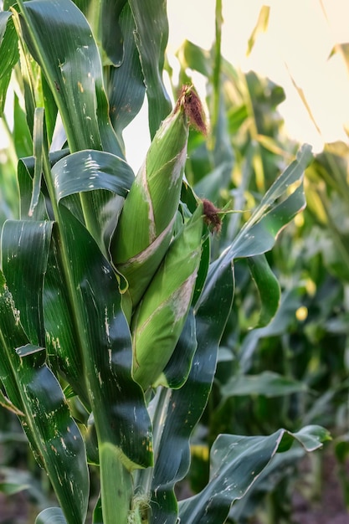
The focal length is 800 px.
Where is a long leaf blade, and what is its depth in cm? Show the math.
Pixel: (240, 470)
Edges: (180, 515), (317, 426)
Size in the image = √((317 − 180)² + (515 − 426)²) = 163 px
Physical size ≈ 18.0 cm
Depth = focal length × physical size / size in the image = 800 × 18.0 / 163 = 88.3 cm
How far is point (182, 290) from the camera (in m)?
0.707
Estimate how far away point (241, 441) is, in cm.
92.8
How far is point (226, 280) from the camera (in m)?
0.873
